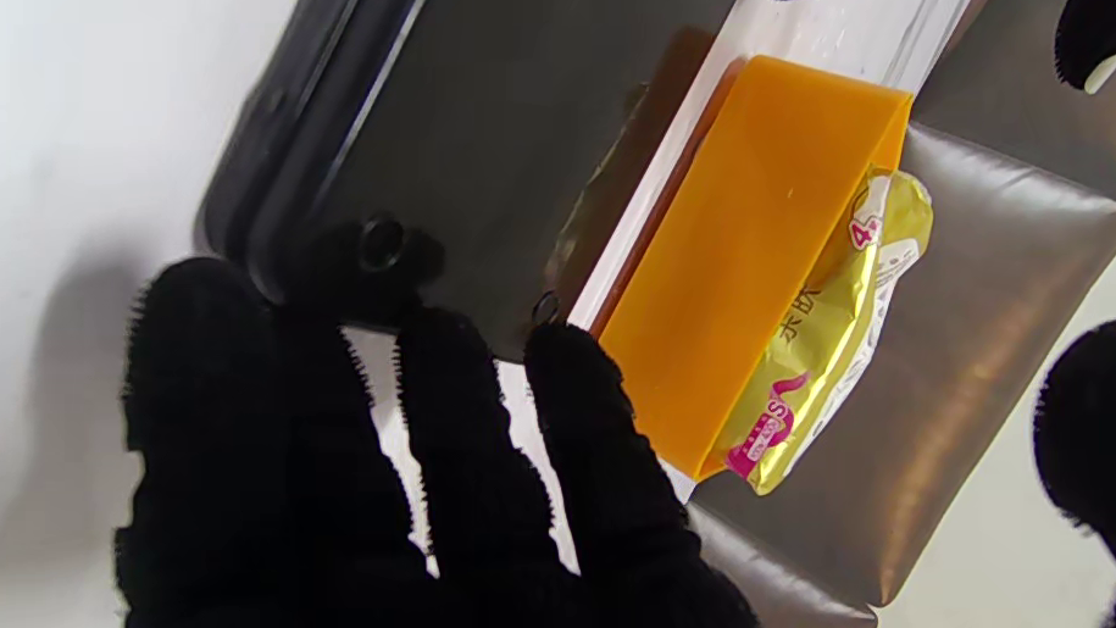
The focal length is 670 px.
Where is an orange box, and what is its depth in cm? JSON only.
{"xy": [810, 123], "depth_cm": 24.4}
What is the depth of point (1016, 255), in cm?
54.1
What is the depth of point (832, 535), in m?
0.56
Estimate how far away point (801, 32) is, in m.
0.30
